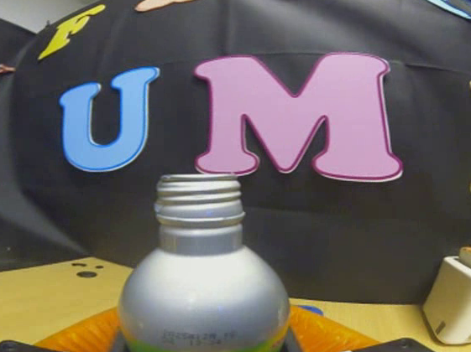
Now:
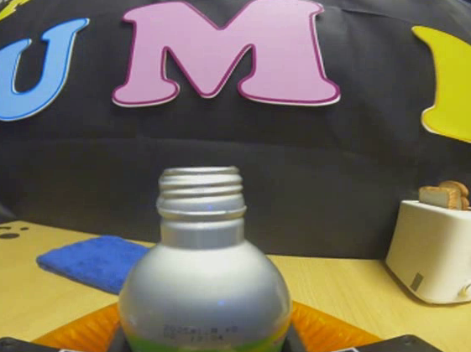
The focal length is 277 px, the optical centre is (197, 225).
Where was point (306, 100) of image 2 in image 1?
[372, 176]
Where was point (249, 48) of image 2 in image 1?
[323, 120]
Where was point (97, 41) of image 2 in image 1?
[172, 97]
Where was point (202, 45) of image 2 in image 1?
[279, 114]
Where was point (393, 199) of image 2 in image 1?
[437, 256]
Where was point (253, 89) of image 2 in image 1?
[326, 165]
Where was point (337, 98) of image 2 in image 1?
[399, 173]
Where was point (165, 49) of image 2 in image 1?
[243, 117]
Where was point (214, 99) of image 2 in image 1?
[291, 174]
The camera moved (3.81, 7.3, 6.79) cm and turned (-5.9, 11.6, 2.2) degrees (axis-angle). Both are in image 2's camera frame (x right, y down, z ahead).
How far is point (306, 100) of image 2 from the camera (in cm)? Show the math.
Same point in image 1: (372, 176)
Lens distortion: too large to triangulate
Depth by eye ≈ 39.7 cm
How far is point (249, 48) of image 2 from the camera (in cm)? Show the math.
Same point in image 1: (323, 120)
Lens distortion: too large to triangulate
Depth by eye ≈ 38.7 cm
